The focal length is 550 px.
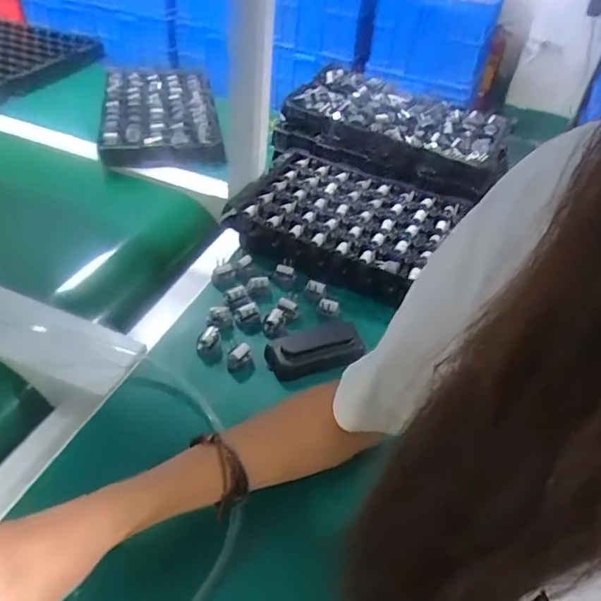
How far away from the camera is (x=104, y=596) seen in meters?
0.406

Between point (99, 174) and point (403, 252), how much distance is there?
51.4cm

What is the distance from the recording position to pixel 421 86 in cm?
209.7

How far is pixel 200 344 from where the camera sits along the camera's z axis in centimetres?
59.4

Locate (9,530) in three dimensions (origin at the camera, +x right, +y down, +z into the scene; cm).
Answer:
(-18.5, 14.6, 34.8)

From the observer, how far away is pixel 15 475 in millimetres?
516

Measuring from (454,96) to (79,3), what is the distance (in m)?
1.612

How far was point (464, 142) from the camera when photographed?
2.681 ft

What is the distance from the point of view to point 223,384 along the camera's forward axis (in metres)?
0.574

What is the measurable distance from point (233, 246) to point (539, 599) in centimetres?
56.4

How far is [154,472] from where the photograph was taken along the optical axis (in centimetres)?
40.8

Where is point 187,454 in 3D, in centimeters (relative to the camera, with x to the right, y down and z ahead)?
(-8.6, 11.8, 42.0)

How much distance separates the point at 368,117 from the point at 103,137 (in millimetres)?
417

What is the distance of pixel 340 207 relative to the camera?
734mm

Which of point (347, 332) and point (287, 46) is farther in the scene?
point (287, 46)

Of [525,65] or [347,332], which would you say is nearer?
[347,332]

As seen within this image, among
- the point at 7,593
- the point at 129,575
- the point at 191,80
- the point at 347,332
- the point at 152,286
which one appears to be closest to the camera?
the point at 7,593

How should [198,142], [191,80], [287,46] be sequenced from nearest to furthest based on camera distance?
[198,142], [191,80], [287,46]

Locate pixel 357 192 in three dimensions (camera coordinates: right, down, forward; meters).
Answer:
(0.080, -0.150, 0.760)

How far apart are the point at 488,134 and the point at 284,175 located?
0.327m

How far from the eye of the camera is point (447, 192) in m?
0.758

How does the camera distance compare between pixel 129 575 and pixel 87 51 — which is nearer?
pixel 129 575

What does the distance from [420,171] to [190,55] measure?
5.313ft
